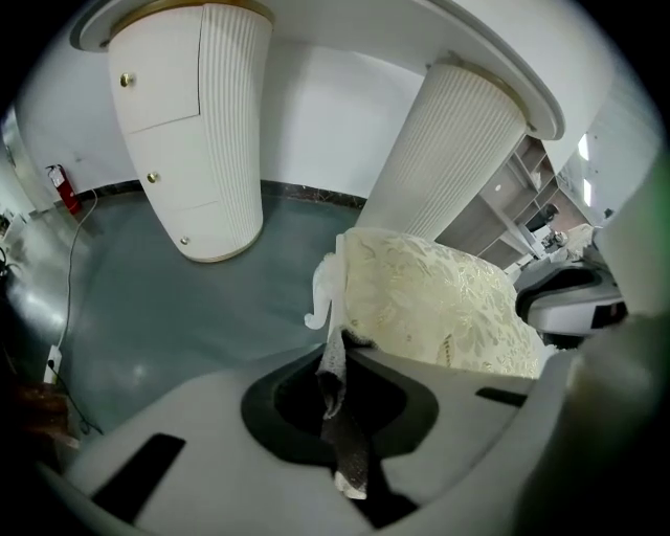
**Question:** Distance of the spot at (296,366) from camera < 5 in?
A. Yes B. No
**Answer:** A.

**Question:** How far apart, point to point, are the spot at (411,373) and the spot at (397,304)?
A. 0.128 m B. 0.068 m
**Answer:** B.

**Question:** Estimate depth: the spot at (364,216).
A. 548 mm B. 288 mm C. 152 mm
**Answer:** A.

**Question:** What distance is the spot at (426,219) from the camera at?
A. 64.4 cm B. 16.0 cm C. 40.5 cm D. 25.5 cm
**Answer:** C.

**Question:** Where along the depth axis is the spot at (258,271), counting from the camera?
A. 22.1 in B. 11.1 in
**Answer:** A.

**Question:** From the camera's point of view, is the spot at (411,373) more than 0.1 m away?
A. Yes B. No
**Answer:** B.

